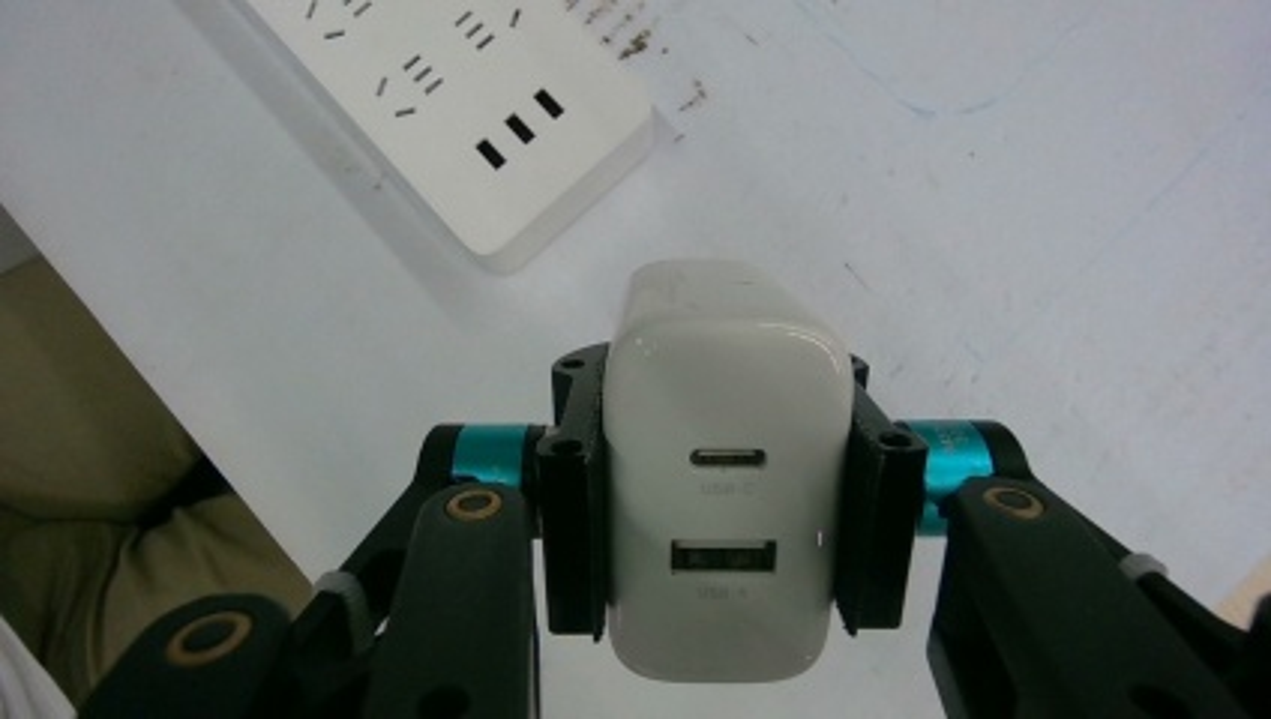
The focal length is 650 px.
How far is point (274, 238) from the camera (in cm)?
26.3
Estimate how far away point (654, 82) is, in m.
0.266
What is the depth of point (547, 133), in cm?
23.4
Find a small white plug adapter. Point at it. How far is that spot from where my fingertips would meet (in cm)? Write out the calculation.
Where the fingertips would meet: at (686, 396), depth ≈ 11.2 cm
Small white plug adapter: at (729, 384), depth ≈ 7.9 cm
Ahead = object depth - fingertip depth = 7.9 - 11.2 = -3.3 cm
Right of the fingertips ≈ 0.3 cm
Down from the fingertips ≈ -0.3 cm
Distance = √(ahead² + right² + down²) = √((-3.3)² + 0.3² + (-0.3)²) = 3.3 cm
